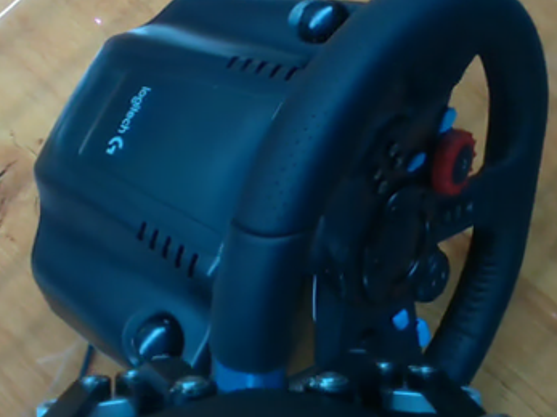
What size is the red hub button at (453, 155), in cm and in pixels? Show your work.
Physical size ~ 3.4 cm
Endpoints: (444, 194), (460, 130)
Size in pixels = sqrt((460 - 444)**2 + (194 - 130)**2) = 66 px
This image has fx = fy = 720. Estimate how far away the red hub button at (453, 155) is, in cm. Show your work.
Depth = focal length * physical size / size in pixels = 720 * 3.4 / 66 = 37.1 cm
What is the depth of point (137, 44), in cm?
45.0
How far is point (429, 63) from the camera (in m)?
0.326
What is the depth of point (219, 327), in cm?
27.5
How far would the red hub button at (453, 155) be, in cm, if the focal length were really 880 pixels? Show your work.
Depth = focal length * physical size / size in pixels = 880 * 3.4 / 66 = 45.3 cm
